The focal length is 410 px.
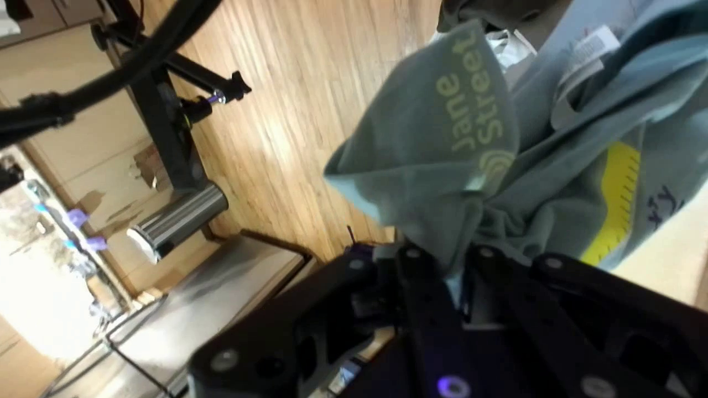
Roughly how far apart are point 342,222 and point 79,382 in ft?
5.60

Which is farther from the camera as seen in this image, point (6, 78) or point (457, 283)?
point (6, 78)

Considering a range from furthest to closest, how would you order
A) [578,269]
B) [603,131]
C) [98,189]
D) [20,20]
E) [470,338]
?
[98,189], [20,20], [603,131], [578,269], [470,338]

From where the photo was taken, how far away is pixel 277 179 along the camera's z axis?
253.0cm

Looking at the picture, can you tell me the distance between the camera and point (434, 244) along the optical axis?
5.07 inches

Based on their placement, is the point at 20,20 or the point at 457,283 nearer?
the point at 457,283

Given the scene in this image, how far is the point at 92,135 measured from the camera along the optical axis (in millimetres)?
2599

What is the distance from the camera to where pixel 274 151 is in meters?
2.38

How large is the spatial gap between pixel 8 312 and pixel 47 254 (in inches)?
16.30

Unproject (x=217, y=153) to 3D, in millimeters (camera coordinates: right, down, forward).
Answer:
(-937, -310, 2725)

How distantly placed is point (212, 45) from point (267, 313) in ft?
7.66

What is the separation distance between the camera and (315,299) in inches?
4.14

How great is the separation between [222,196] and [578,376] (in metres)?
3.10

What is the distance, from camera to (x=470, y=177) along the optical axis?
0.419 ft

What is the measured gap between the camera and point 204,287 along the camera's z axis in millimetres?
2732

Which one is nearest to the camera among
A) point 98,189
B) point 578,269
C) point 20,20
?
point 578,269

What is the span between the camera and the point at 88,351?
2443 mm

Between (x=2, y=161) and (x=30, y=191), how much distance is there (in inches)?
9.65

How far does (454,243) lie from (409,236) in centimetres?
1.5

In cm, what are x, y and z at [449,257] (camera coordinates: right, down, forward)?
(2.9, 1.8, 12.8)

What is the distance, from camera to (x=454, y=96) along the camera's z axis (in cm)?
12.6

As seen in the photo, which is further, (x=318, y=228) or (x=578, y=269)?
(x=318, y=228)

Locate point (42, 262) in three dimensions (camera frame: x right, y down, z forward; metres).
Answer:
(-2.140, 0.430, 2.769)
